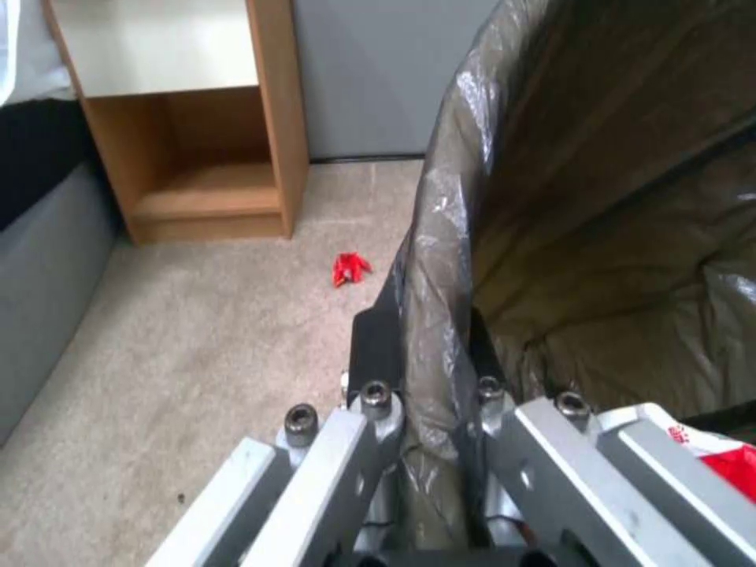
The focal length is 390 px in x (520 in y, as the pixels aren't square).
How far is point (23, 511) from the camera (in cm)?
55.0
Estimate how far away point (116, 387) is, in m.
0.69
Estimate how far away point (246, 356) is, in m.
0.73
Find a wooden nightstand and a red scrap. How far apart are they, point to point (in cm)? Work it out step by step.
Wooden nightstand: pixel (181, 117), depth ≈ 115.1 cm
Red scrap: pixel (348, 268), depth ≈ 85.4 cm
Gap in the image plane ≈ 61.8 cm
Depth gap = 115.1 - 85.4 = 29.7 cm
Straight-line distance = sqrt(gap in the image plane^2 + depth gap^2) = sqrt(61.8^2 + 29.7^2) = 68.6 cm
